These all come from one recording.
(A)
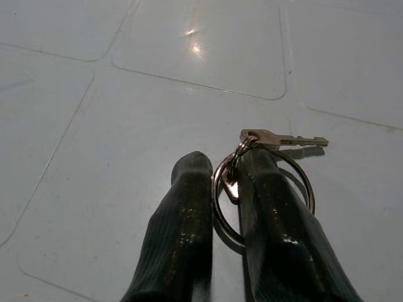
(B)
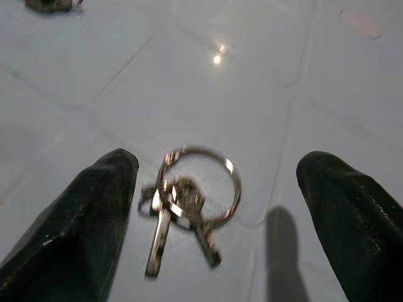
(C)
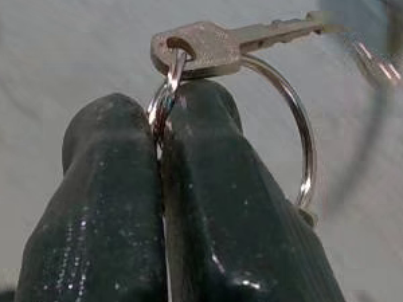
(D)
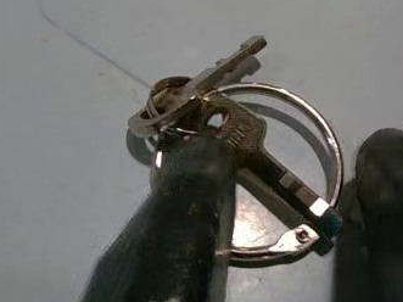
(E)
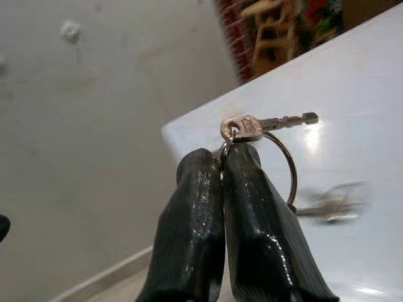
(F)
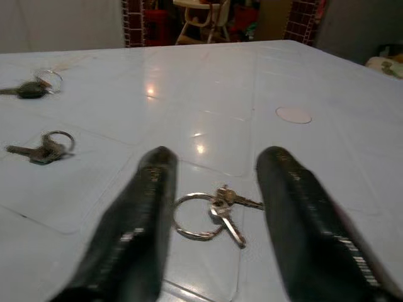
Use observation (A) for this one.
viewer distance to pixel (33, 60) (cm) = 14.8
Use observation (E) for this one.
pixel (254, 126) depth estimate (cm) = 10.3
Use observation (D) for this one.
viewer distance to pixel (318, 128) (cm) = 11.2
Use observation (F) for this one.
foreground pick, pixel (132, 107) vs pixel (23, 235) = pixel (23, 235)
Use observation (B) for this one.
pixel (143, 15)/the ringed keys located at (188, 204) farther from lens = pixel (143, 15)
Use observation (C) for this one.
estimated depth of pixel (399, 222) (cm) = 17.0
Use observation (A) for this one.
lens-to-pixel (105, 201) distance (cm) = 10.2
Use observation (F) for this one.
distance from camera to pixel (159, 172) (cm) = 7.8
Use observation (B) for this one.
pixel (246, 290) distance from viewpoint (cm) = 10.5
